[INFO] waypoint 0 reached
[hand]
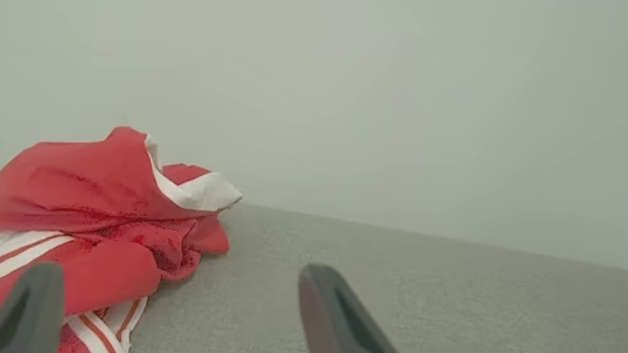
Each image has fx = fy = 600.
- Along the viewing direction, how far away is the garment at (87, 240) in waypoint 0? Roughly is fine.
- Roughly 36 centimetres from the viewpoint.
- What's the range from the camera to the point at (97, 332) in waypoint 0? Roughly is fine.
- That's 31 centimetres.
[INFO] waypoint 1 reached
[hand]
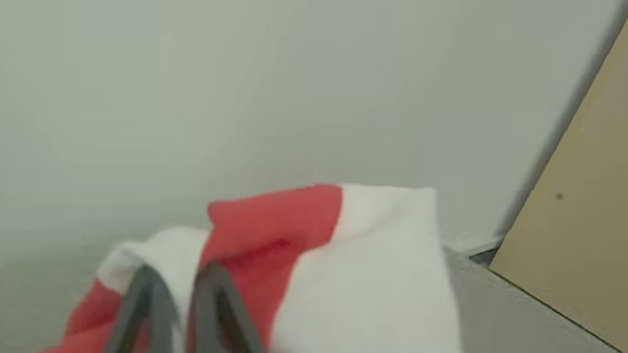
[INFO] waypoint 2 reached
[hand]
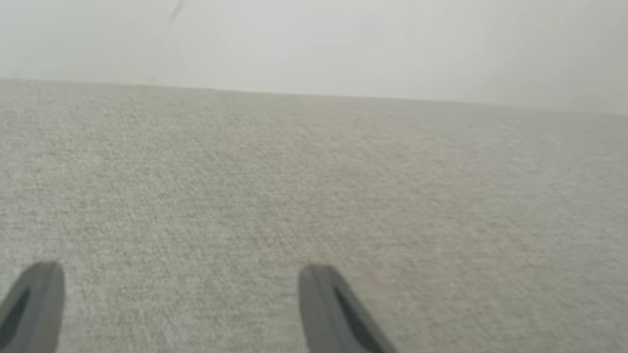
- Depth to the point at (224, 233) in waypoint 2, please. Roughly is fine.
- The camera is 17 centimetres from the point at (224, 233) in waypoint 2.
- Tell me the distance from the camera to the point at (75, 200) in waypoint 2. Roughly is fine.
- The camera is 16 centimetres from the point at (75, 200) in waypoint 2.
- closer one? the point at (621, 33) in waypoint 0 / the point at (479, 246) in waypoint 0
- That's the point at (479, 246) in waypoint 0.
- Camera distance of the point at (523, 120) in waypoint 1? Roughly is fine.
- I'd say 115 centimetres.
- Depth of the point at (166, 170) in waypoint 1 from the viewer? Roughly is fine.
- Estimated at 59 centimetres.
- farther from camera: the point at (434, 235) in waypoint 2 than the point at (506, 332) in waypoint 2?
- yes
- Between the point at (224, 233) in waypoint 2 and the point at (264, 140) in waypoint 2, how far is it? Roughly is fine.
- Best guess: 8 centimetres.
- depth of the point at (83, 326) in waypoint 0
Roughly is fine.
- Close to 31 centimetres.
